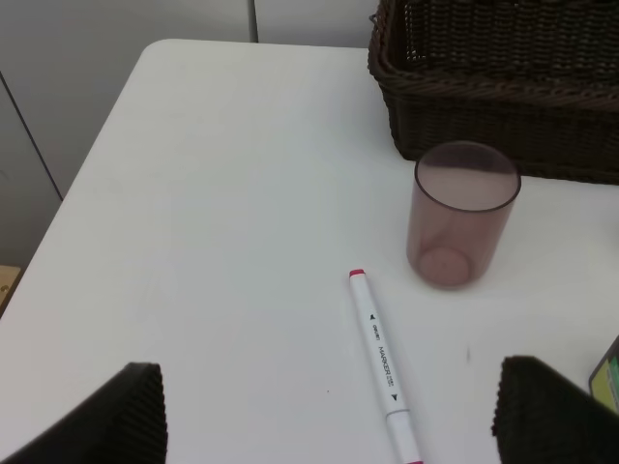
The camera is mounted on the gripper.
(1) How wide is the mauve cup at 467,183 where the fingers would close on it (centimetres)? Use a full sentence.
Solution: The estimated width of the mauve cup at 467,183 is 5.8 cm.
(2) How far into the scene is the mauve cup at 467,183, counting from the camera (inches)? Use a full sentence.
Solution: The mauve cup at 467,183 is at a depth of 14.6 in.
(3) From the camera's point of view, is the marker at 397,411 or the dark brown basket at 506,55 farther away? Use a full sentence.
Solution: Given the dark brown basket at 506,55 and the marker at 397,411, the farther one from the lens is the dark brown basket.
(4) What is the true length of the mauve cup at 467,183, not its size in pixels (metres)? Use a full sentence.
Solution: The actual length of the mauve cup at 467,183 is close to 0.098 m.
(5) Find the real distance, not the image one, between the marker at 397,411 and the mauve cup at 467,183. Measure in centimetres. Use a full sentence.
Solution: The distance from the marker at 397,411 to the mauve cup at 467,183 is 14.6 cm.
